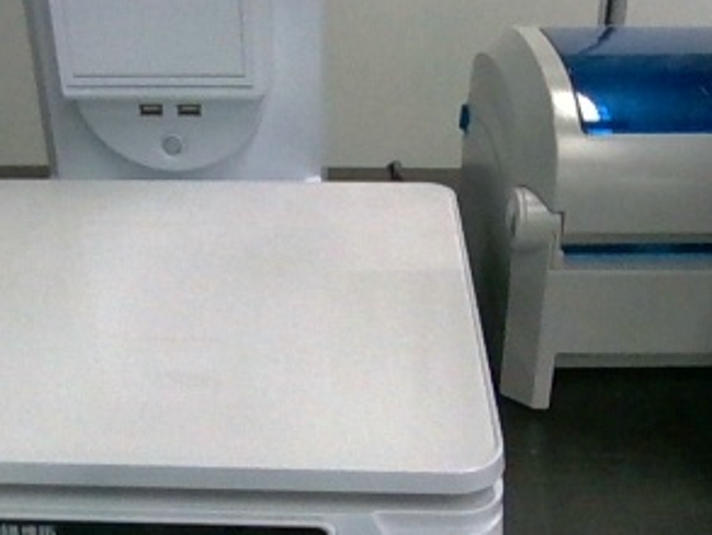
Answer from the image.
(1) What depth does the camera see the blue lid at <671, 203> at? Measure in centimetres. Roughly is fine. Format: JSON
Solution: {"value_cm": 48}
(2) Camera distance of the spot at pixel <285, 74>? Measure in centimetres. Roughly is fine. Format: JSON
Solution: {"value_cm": 62}
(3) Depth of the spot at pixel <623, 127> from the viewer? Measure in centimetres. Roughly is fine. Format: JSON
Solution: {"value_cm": 48}
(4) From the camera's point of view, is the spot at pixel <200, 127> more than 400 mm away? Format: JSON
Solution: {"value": true}
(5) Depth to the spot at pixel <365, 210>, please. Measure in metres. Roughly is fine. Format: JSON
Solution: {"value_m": 0.54}
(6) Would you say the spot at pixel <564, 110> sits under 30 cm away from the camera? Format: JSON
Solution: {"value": false}
